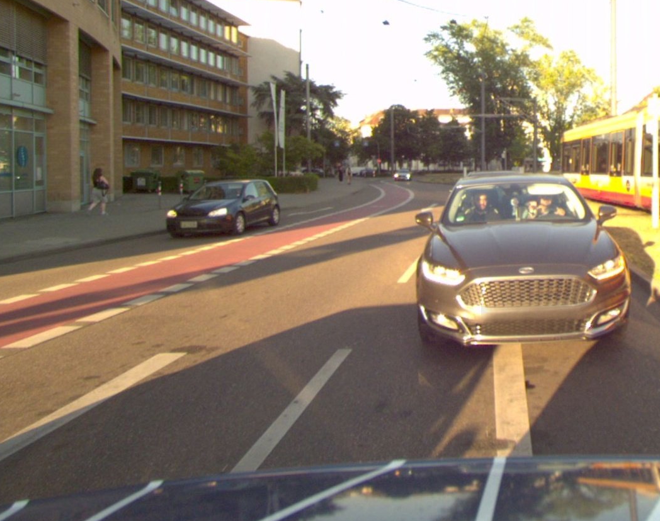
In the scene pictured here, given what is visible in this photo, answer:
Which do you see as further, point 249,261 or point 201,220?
point 201,220

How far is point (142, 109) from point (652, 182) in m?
41.7

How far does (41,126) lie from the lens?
23.3m

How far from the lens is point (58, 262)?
46.7 ft

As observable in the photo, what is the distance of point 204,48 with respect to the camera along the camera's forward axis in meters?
55.4

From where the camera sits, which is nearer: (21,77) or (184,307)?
(184,307)

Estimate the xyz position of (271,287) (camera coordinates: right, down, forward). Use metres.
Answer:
(-0.70, 0.35, 9.18)

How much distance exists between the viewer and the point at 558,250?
15.2 feet

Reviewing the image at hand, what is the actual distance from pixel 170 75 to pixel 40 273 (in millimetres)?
41258

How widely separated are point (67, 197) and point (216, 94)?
3620 centimetres

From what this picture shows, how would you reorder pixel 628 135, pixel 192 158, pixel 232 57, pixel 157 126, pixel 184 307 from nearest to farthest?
pixel 184 307 < pixel 628 135 < pixel 157 126 < pixel 192 158 < pixel 232 57

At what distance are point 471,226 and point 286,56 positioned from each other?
62.7 metres

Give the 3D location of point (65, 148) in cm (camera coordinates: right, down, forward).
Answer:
(-873, -415, 2346)

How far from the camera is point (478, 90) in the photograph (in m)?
65.5

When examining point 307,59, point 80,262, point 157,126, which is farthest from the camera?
point 307,59

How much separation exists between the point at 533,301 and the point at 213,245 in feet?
39.7

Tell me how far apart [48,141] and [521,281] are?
22.4 metres

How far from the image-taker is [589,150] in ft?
69.3

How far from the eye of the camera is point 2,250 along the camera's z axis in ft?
49.3

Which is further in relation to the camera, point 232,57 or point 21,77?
point 232,57

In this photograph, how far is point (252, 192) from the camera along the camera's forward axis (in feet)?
58.2

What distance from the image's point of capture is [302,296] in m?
8.41

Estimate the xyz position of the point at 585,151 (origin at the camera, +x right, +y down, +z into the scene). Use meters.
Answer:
(10.67, -4.42, 22.02)
